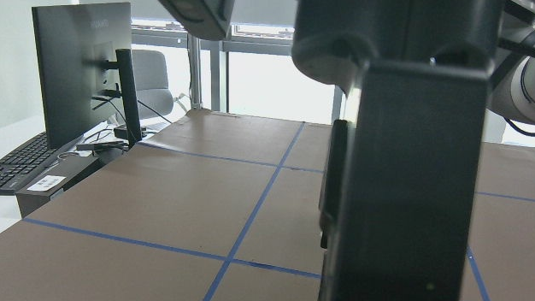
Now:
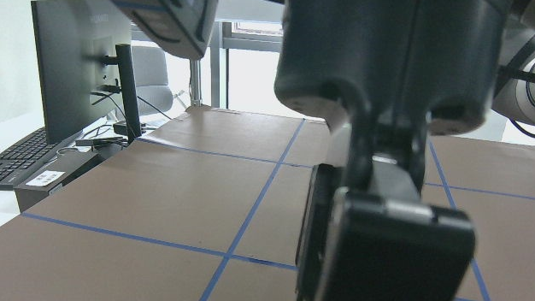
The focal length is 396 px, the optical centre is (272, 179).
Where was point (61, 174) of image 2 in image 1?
[63, 178]
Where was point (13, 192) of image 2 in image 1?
[14, 197]
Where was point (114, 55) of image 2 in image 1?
[114, 59]
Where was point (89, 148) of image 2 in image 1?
[90, 152]
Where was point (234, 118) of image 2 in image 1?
[234, 121]
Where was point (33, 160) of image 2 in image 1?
[34, 165]
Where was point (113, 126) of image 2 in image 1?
[113, 130]
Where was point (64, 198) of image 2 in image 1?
[65, 204]
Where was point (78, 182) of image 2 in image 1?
[78, 187]
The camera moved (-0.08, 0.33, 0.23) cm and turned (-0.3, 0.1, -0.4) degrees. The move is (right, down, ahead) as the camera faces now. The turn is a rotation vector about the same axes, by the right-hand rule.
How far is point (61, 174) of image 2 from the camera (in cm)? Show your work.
Match in image 1: (63, 178)
Lens distortion: small
Without the rotation = (63, 178) rotated by (0.3, -0.1, 0.4) degrees = (62, 174)
Parallax in x = 62 − 61 = 1 px, too small to triangulate
Estimated depth ≈ 95.1 cm
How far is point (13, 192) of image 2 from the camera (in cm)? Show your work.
Match in image 1: (14, 197)
Lens distortion: small
Without the rotation = (14, 197) rotated by (0.3, -0.1, 0.4) degrees = (13, 193)
Parallax in y = 193 − 192 = 1 px, too small to triangulate
Estimated depth ≈ 95.3 cm
